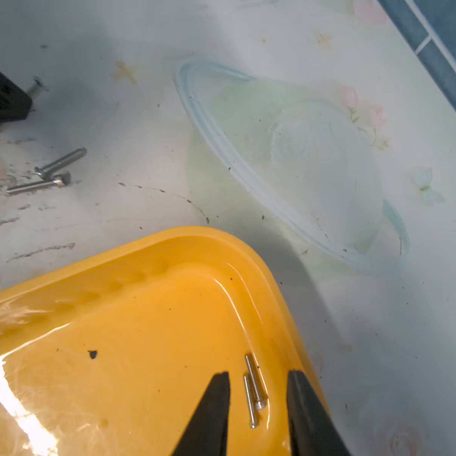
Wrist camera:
Looking at this frame, how far are the fingertips from the screw at (44, 171) (m)? Leave out the unit. -> 0.206
